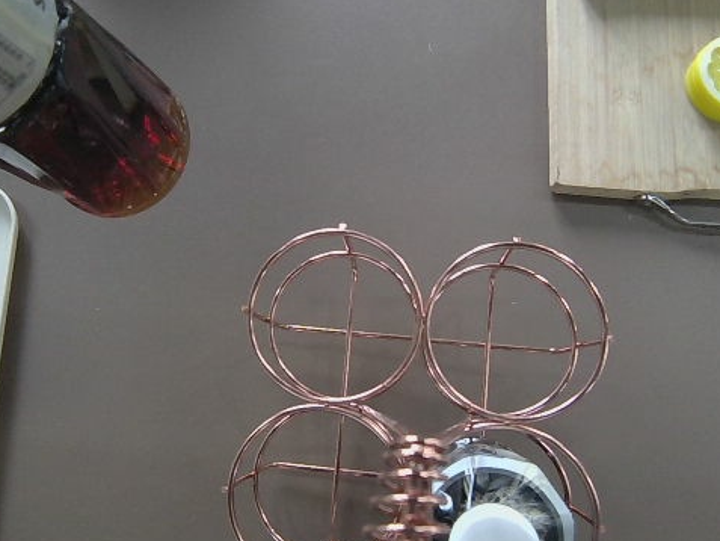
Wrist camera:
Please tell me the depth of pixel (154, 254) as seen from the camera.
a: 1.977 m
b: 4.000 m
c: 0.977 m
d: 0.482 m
d

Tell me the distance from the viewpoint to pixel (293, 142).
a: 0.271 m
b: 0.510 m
b

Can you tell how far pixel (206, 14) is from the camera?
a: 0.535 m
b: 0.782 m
a

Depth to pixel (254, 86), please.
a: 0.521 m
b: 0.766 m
a

